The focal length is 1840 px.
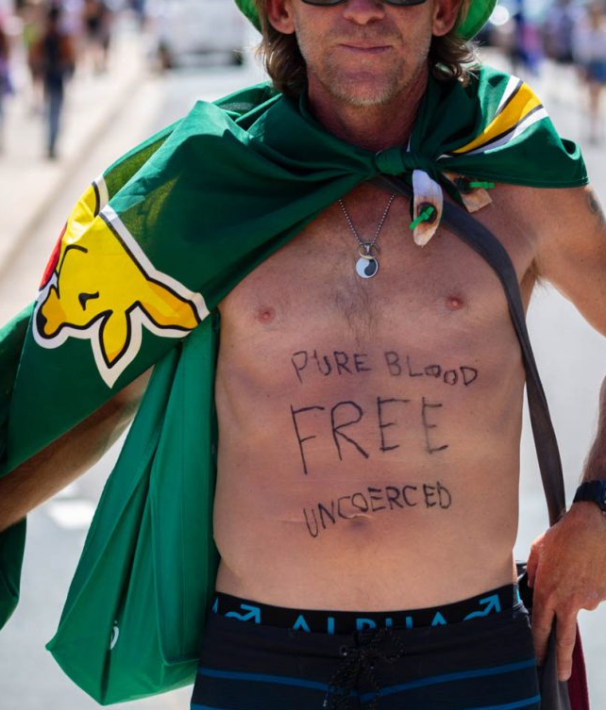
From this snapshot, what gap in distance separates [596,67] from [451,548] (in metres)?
21.9

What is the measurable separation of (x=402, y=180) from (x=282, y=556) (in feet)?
2.01

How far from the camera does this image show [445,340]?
111 inches

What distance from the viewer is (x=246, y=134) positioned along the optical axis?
115 inches

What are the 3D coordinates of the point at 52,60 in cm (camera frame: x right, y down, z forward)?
(-286, -337, 2113)

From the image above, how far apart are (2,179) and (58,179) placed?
647 mm

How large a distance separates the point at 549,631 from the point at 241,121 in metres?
0.96

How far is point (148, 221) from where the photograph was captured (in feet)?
9.38

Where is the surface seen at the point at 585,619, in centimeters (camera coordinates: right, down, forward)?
(100, 94, 651)

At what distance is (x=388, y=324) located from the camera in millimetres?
2828

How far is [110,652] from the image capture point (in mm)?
3025

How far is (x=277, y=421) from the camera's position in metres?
2.83

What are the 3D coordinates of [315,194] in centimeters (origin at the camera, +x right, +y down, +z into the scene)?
(2, -25, 284)

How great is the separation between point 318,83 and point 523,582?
2.87ft

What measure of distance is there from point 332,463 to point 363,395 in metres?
0.11

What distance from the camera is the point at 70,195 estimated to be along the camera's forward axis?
1912 centimetres

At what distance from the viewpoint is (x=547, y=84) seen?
3693 centimetres

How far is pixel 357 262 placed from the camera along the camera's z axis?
2.85 meters
